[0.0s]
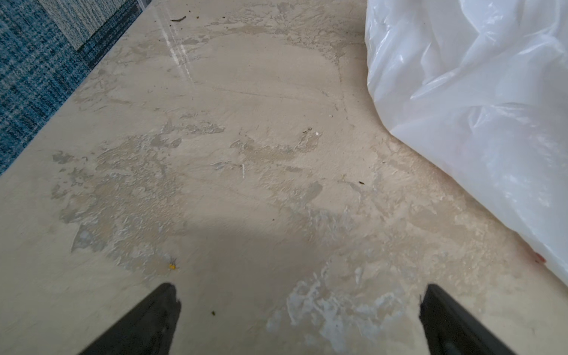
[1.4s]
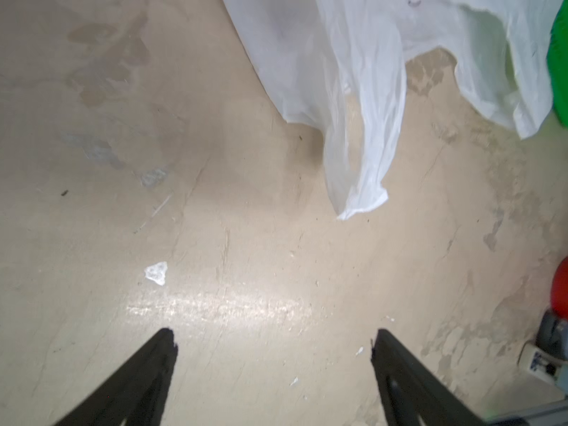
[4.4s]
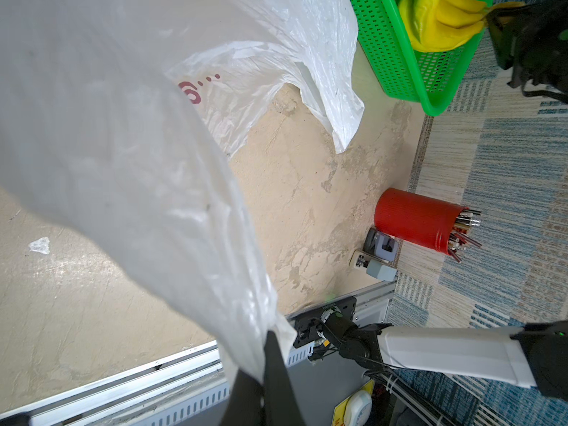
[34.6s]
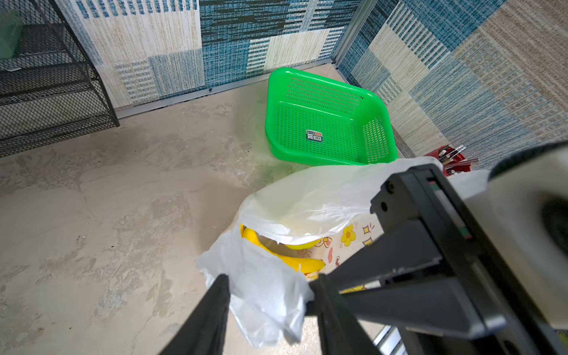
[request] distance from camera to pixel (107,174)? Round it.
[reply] It's about 43 cm away.
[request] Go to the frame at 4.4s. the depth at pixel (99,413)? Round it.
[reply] Approximately 31 cm.
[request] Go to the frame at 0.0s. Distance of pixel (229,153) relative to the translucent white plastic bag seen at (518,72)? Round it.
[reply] It comes to 20 cm.
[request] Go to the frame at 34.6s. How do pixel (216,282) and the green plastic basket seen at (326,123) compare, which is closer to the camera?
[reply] It's pixel (216,282).
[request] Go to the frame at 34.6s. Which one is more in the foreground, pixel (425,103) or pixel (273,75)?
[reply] The closer one is pixel (273,75).
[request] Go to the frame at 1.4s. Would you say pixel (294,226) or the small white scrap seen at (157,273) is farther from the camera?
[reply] My answer is pixel (294,226).
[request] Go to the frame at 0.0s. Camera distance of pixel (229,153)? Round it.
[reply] 21 cm or so.
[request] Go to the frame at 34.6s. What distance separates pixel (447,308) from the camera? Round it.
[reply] Maybe 8 cm.
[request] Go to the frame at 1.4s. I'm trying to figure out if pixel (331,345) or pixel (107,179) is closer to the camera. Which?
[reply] Should be pixel (107,179).
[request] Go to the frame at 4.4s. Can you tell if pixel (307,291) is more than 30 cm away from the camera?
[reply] Yes
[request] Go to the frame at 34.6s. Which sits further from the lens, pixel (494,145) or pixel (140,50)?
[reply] I think pixel (494,145).
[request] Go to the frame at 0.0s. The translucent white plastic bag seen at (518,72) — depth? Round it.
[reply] Around 13 cm.
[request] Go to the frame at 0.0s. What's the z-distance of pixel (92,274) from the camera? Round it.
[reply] Pixel (92,274) sits about 17 cm away.
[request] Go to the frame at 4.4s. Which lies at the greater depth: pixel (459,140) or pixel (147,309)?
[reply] Pixel (459,140), by depth.
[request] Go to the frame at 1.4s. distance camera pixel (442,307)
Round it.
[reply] Its depth is about 31 cm.
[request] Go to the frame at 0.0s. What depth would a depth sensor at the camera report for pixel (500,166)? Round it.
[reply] Its depth is about 15 cm.
